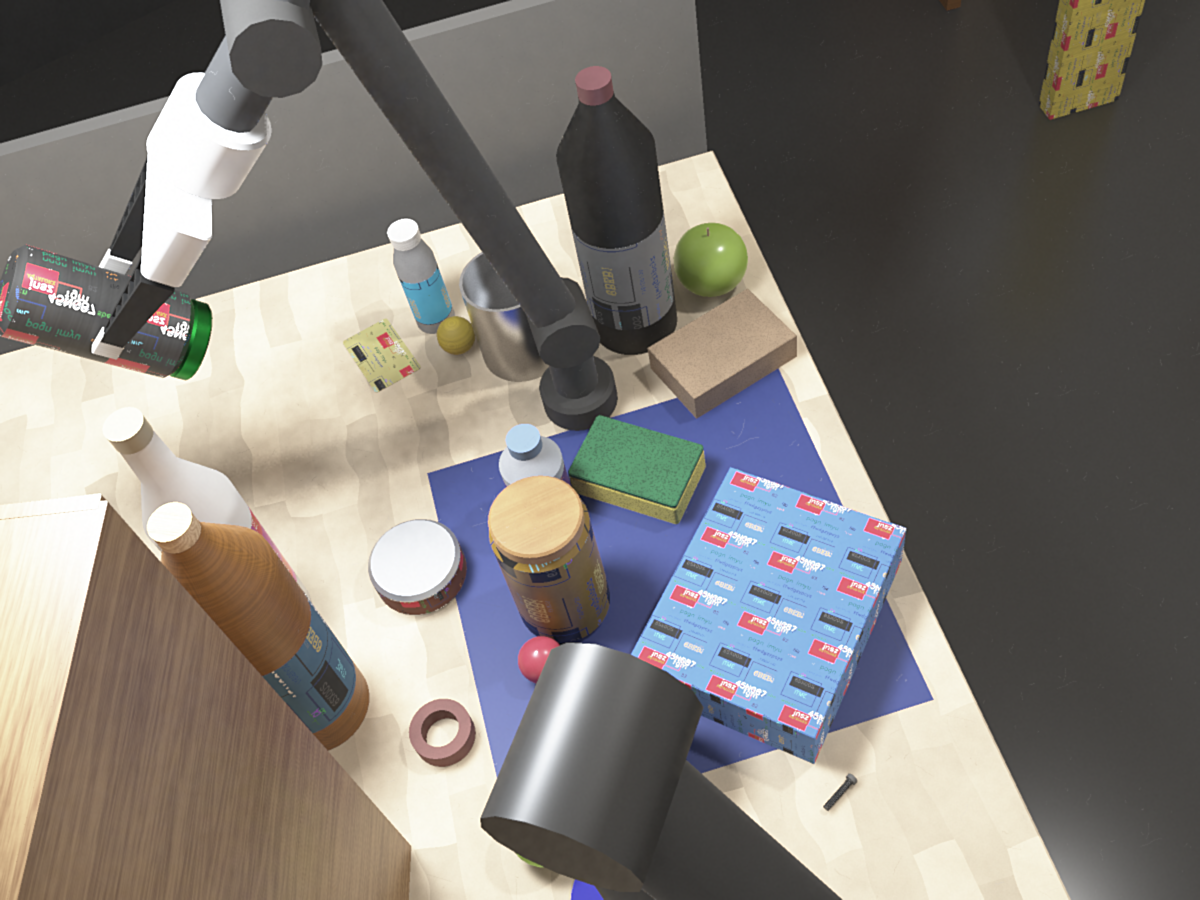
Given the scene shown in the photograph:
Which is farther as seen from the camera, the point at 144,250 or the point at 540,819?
the point at 144,250

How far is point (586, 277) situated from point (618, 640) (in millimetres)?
349

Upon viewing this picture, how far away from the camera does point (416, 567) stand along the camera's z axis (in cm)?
108.7

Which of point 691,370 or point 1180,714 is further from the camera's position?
point 1180,714

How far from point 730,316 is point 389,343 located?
1.186 ft

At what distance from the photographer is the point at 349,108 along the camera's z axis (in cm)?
129.8

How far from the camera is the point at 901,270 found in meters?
2.36

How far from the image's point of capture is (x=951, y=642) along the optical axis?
192.0 centimetres

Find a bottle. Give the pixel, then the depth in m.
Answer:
(265, 618), 0.867 m

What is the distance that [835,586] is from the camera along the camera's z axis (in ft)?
3.27

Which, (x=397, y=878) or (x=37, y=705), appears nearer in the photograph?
(x=37, y=705)

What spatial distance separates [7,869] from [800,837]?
631mm

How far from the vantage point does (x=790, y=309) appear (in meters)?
2.34

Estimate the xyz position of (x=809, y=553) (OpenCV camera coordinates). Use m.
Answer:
(0.174, 0.086, 1.016)

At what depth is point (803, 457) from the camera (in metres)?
1.14

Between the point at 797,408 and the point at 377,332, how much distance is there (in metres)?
0.45

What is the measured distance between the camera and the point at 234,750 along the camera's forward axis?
0.66m

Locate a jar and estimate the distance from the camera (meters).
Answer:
(549, 558), 0.945 meters

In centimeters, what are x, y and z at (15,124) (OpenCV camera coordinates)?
(-144.1, -80.3, 300.7)
